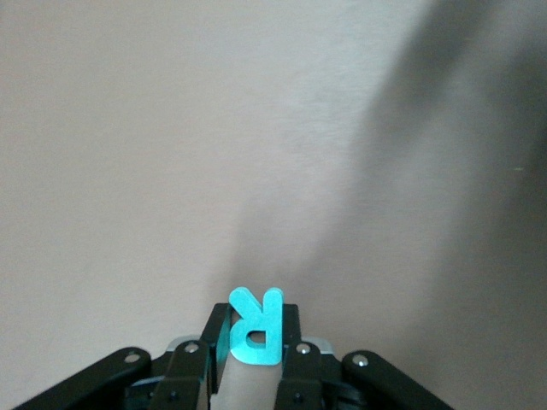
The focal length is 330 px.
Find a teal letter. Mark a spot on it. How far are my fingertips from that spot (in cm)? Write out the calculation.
Where the fingertips would meet: at (255, 333), depth ≈ 16.4 cm
Teal letter: at (265, 319), depth ≈ 15.1 cm
Forward = object depth - fingertip depth = 15.1 - 16.4 = -1.3 cm
Right of the fingertips ≈ 0.5 cm
Down from the fingertips ≈ -1.2 cm
Total distance = sqrt(forward^2 + right^2 + down^2) = sqrt((-1.3)^2 + 0.5^2 + (-1.2)^2) = 1.8 cm
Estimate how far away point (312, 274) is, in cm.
16.1
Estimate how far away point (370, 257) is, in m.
0.159
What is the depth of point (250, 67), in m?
0.178
